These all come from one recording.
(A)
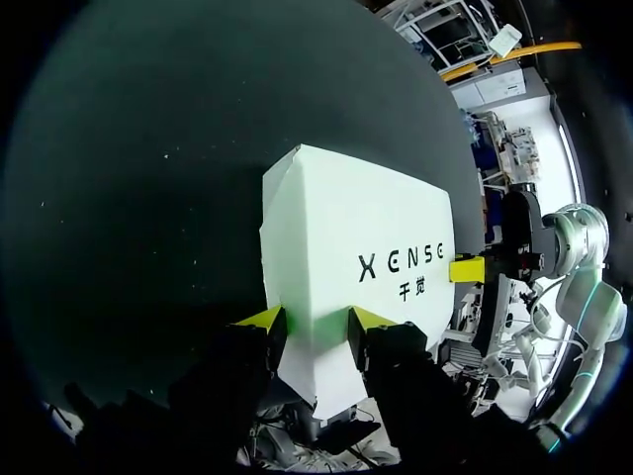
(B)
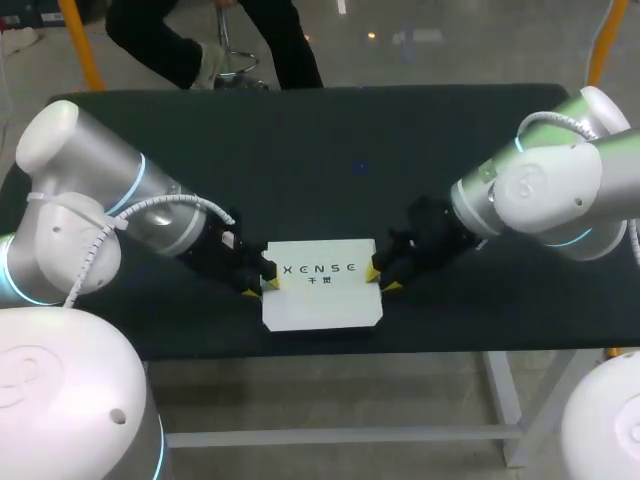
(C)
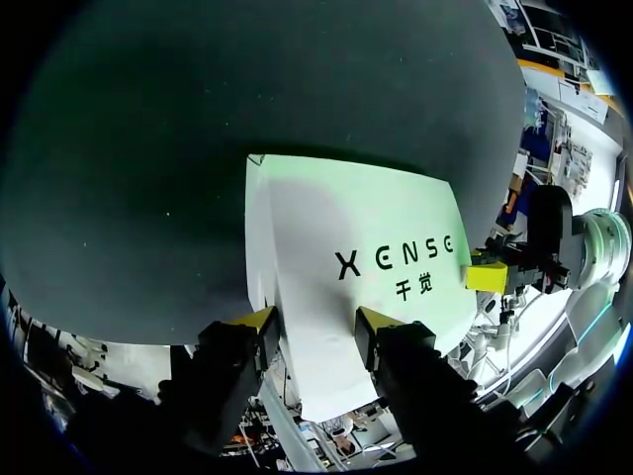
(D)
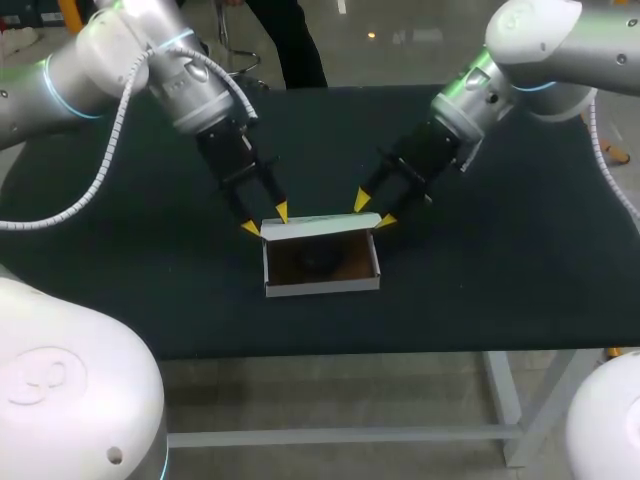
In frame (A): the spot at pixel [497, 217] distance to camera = 304.6 centimetres.
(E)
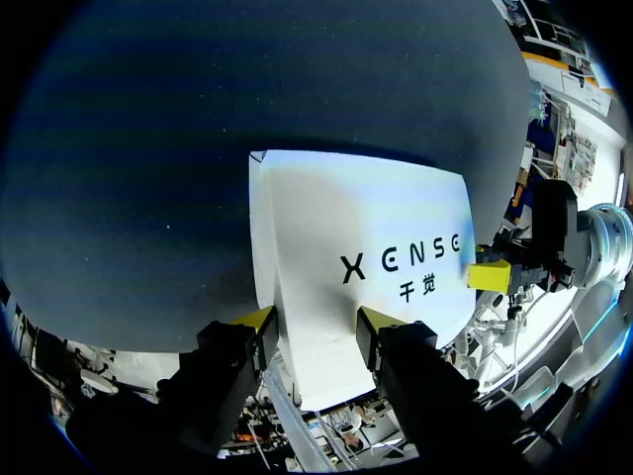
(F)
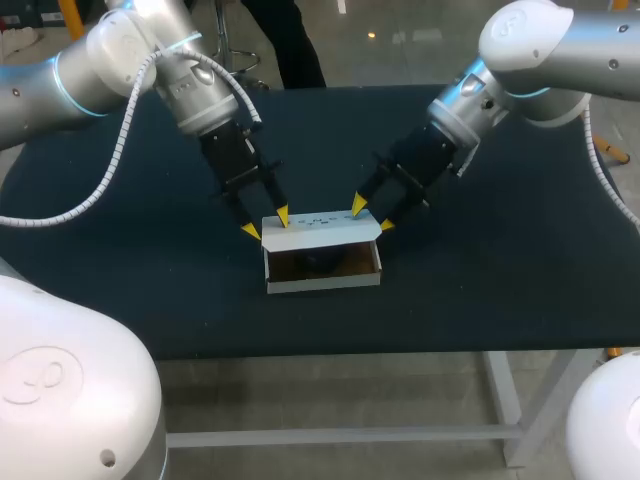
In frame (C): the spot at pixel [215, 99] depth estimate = 10.7 centimetres.
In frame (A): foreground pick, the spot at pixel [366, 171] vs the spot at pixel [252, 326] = The spot at pixel [252, 326].
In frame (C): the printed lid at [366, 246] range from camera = 14.9 centimetres.
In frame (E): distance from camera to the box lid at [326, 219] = 11.8 centimetres.
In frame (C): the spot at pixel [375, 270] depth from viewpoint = 14.9 centimetres.
